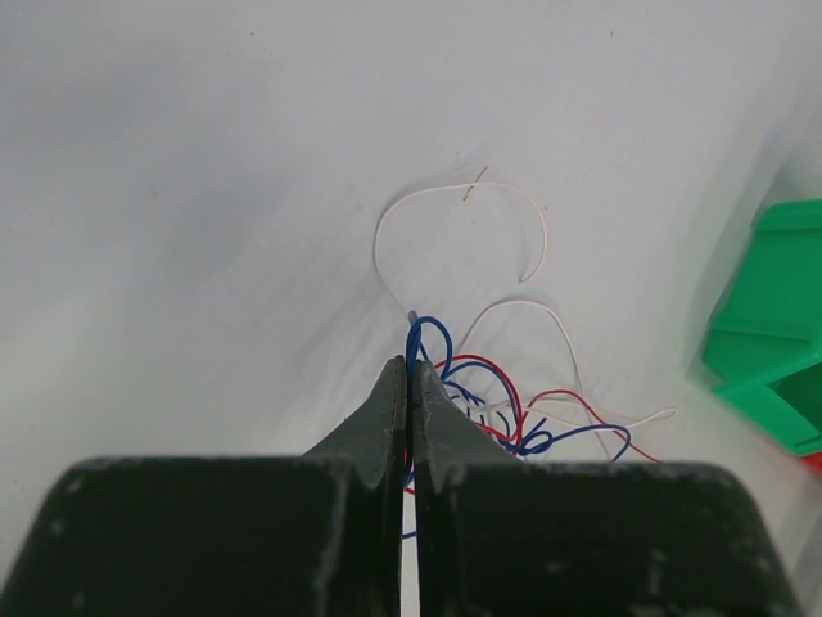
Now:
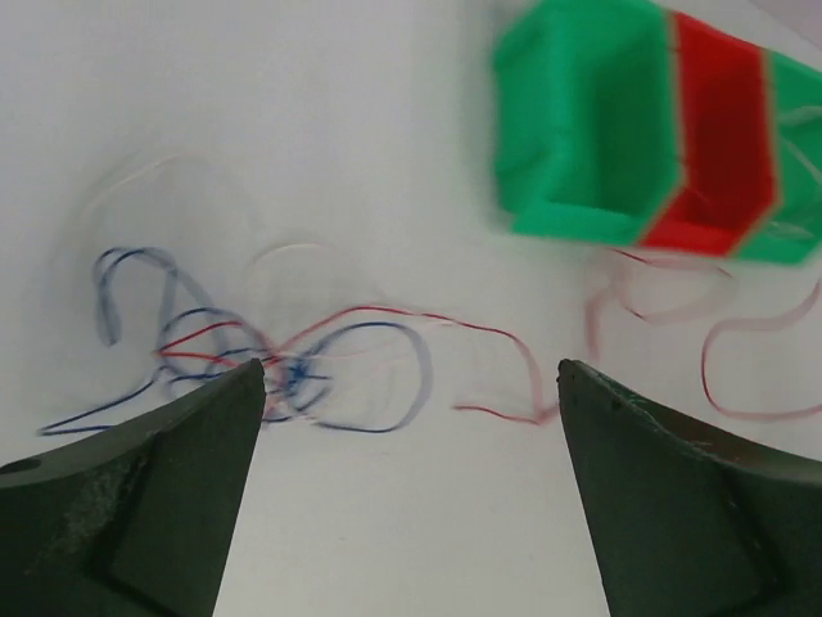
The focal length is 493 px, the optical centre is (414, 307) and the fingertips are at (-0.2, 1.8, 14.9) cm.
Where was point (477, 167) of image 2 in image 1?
[700, 313]
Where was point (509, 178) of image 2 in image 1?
[728, 338]
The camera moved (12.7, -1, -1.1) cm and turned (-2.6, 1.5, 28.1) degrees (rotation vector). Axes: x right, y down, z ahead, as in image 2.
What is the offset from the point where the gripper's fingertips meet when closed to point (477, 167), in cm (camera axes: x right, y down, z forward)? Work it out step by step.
Same point in image 1: (700, 313)
Lens distortion: small
Corrected for the turn = (700, 313) rotated by (2.6, -1.5, -28.1) degrees = (649, 160)
Disparity in x = 649 − 477 = 172 px
Pixels from centre = 649 − 414 = 235 px
Depth = (focal length × move right − pixels from centre × move ahead) ÷ disparity = (493 × 12.7 − 235 × (-1.1)) ÷ 172 = (6261.1 − (-258.5)) ÷ 172 = 6519.6 ÷ 172 = 37.9 cm
Right of the camera = (x − centre x) × depth ÷ focal length = (477 − 414) × 37.9 ÷ 493 = 4.8 cm
Down from the camera = (y − centre y) × depth ÷ focal length = (167 − 307) × 37.9 ÷ 493 = -10.8 cm
From the fingertips = (right, down, depth) − fingertips = (4.8, -10.8, 37.9) − (-0.2, 1.8, 14.9) = (5.0, -12.6, 23.0) cm
Between the fingers? no
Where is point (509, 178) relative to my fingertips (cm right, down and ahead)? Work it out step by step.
Same point in image 1: (728, 338)
Lens distortion: small
Corrected for the turn = (728, 338) rotated by (2.6, -1.5, -28.1) degrees = (685, 169)
Disparity in x = 685 − 509 = 176 px
Pixels from centre = 685 − 414 = 271 px
Depth = (focal length × move right − pixels from centre × move ahead) ÷ disparity = (493 × 12.7 − 271 × (-1.1)) ÷ 176 = (6261.1 − (-298.1)) ÷ 176 = 6559.2 ÷ 176 = 37.3 cm
Right of the camera = (x − centre x) × depth ÷ focal length = (509 − 414) × 37.3 ÷ 493 = 7.2 cm
Down from the camera = (y − centre y) × depth ÷ focal length = (178 − 307) × 37.3 ÷ 493 = -9.8 cm
From the fingertips = (right, down, depth) − fingertips = (7.2, -9.8, 37.3) − (-0.2, 1.8, 14.9) = (7.4, -11.6, 22.4) cm
Between the fingers? no
